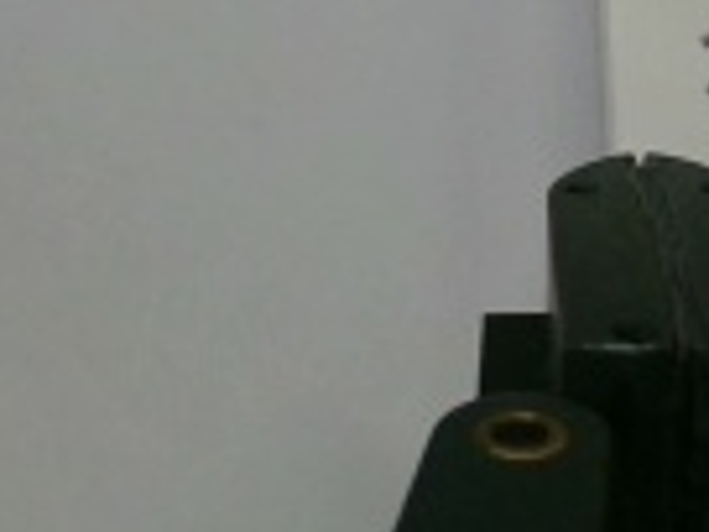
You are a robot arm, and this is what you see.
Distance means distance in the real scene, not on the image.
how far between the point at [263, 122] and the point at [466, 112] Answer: ~4.1 centimetres
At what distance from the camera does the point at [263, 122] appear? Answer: ~23.0 centimetres
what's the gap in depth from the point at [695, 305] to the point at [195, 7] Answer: ~17.0 centimetres
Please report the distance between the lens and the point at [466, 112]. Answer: ~22.1 centimetres
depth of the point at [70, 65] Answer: ~25.0 centimetres
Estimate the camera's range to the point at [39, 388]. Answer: ~20.8 centimetres
